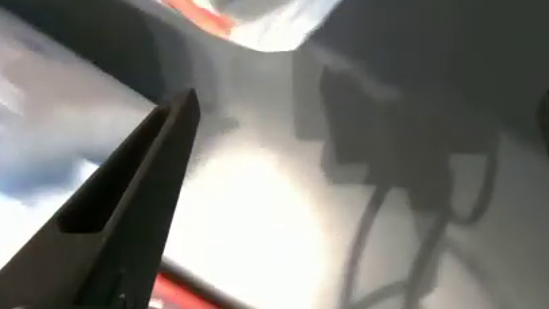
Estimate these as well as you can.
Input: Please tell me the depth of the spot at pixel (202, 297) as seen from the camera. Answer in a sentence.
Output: That's 9.2 inches.
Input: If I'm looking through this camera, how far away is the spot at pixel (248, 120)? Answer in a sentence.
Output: I'd estimate 8.6 inches.
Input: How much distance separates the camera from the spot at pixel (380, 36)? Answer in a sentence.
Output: I'd say 7.9 inches.
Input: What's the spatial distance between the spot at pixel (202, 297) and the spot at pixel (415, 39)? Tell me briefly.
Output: About 6.5 inches apart.
